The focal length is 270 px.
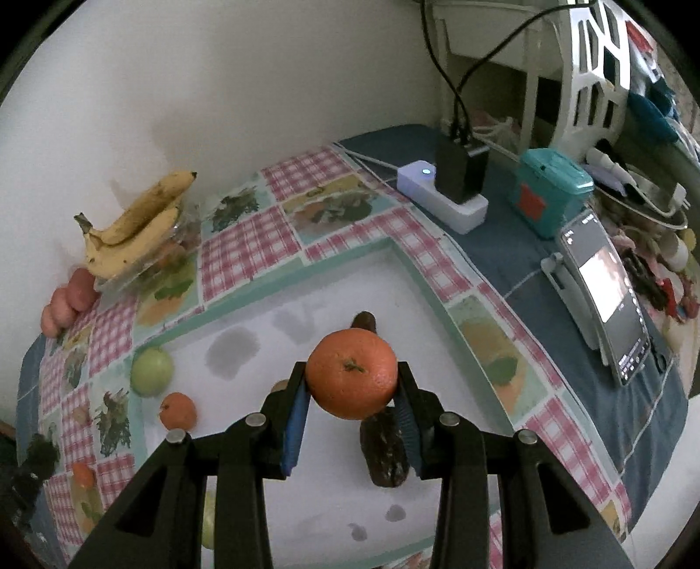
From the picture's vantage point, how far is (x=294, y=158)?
415mm

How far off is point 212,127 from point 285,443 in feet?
1.509

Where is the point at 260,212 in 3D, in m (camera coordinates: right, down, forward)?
(-0.123, -0.123, 0.348)

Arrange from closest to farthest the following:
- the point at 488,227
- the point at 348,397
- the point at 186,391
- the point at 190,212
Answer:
the point at 348,397, the point at 186,391, the point at 488,227, the point at 190,212

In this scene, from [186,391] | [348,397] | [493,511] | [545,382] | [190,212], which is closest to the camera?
[348,397]

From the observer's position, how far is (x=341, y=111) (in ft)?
1.301

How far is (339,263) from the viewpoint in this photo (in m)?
0.243

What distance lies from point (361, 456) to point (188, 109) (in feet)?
1.652

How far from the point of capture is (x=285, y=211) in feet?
1.109

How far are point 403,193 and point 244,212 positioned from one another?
227mm

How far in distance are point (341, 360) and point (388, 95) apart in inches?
20.24

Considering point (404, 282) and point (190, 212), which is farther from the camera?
point (190, 212)

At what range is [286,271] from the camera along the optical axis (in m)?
0.267

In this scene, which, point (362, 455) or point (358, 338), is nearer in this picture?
point (358, 338)

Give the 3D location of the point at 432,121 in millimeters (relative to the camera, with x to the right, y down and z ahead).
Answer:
(182, -388, 465)

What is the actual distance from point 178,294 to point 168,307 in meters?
0.021

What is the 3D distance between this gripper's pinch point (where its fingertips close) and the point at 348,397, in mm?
32

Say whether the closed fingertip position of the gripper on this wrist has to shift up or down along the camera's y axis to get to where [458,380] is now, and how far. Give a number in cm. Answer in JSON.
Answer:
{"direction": "down", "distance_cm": 2.4}

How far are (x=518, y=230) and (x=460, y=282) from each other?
115 millimetres

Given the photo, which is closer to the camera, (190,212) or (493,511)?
(493,511)

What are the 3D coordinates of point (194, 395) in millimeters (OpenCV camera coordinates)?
(-144, 89, 211)

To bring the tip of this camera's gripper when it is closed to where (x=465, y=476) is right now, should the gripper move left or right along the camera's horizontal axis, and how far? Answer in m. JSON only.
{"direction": "right", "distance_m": 0.028}

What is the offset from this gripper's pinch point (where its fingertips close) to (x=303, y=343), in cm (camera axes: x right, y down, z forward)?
(-4.0, 0.0, 9.7)

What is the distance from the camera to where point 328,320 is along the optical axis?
0.234m

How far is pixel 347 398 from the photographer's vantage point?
0.321 ft

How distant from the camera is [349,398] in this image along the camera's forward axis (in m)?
0.098

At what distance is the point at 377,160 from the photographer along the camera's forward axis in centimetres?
35.7
